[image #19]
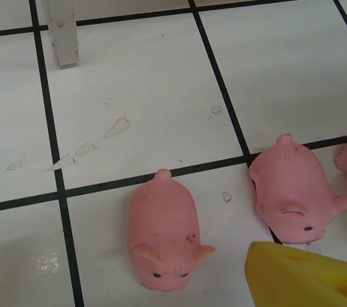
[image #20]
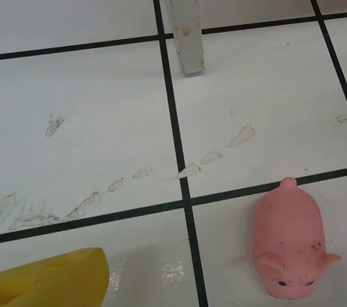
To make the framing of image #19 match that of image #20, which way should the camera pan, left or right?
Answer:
left
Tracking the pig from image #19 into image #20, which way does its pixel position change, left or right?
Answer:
right
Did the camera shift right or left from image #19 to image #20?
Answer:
left
